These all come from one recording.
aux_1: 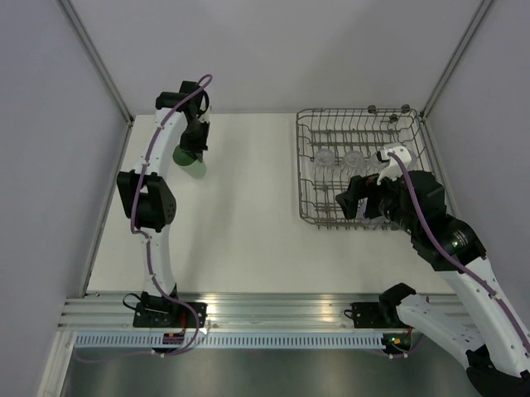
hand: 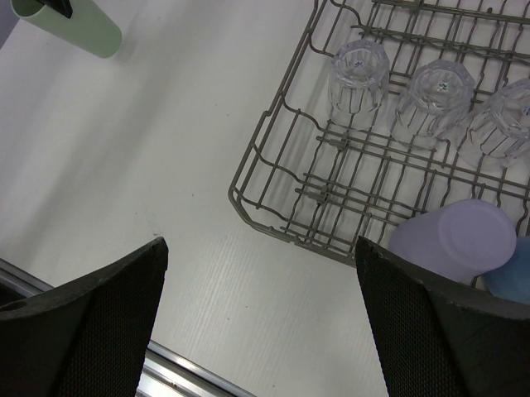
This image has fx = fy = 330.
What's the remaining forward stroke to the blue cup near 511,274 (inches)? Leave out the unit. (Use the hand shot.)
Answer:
2.7
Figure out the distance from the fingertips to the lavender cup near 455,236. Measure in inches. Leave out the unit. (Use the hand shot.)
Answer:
7.8
